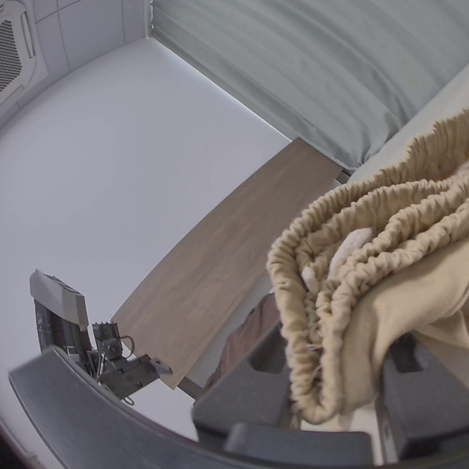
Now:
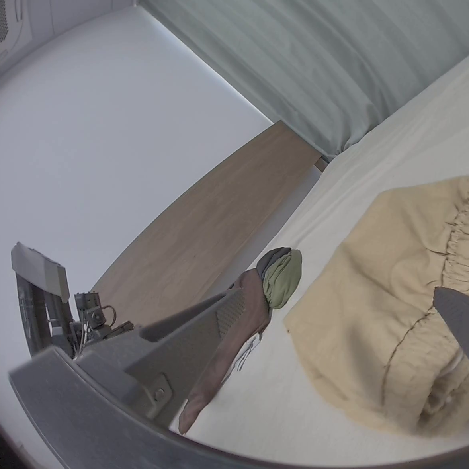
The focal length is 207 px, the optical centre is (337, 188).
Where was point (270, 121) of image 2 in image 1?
[289, 139]
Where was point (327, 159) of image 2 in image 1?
[348, 172]
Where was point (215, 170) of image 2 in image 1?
[236, 191]
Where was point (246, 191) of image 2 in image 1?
[268, 211]
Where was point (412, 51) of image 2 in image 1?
[424, 52]
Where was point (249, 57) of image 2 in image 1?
[261, 77]
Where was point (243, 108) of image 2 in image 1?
[261, 129]
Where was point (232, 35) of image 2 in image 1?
[243, 58]
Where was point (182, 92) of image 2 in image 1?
[200, 117]
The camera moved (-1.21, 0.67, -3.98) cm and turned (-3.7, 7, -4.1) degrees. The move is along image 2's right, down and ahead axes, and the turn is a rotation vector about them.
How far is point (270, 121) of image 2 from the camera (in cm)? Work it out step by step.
In image 1: (289, 139)
Lens distortion: small
Without the rotation = (289, 139) rotated by (3.7, -7, 4.1) degrees = (265, 118)
Shift in x = 265 − 270 = -5 px, too small to triangulate
Depth ≈ 140.8 cm
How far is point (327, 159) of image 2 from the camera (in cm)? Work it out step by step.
In image 1: (348, 172)
Lens distortion: small
Without the rotation = (348, 172) rotated by (3.7, -7, 4.1) degrees = (324, 158)
Shift in x = 324 − 327 = -3 px, too small to triangulate
Depth ≈ 143.6 cm
